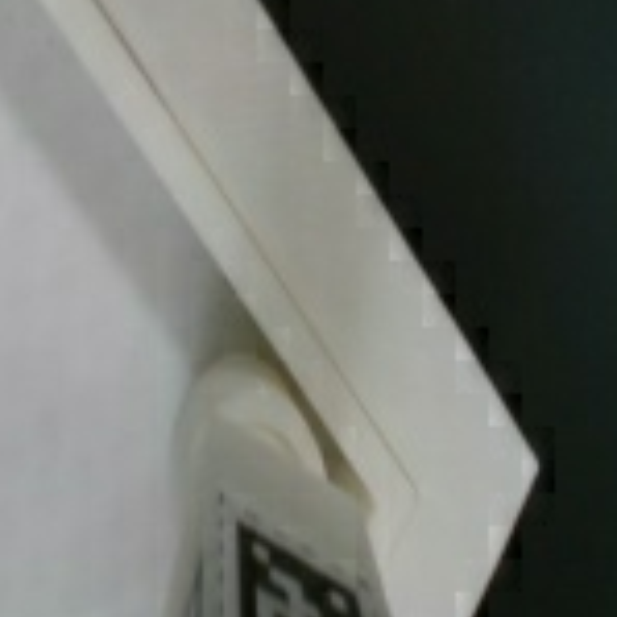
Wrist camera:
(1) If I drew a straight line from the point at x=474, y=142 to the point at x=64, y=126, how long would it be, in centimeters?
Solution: Approx. 10.0 centimetres
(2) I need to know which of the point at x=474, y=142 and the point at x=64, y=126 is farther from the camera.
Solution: The point at x=474, y=142
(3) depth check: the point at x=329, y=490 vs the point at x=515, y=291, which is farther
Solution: The point at x=515, y=291
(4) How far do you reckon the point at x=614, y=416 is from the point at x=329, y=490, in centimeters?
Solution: Approx. 10.2 centimetres
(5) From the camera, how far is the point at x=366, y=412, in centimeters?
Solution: Approx. 13.8 centimetres
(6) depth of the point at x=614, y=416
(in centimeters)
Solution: Approx. 18.4 centimetres
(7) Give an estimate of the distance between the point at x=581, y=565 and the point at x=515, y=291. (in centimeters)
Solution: Approx. 4.8 centimetres
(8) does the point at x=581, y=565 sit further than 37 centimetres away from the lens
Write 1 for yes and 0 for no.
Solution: 0
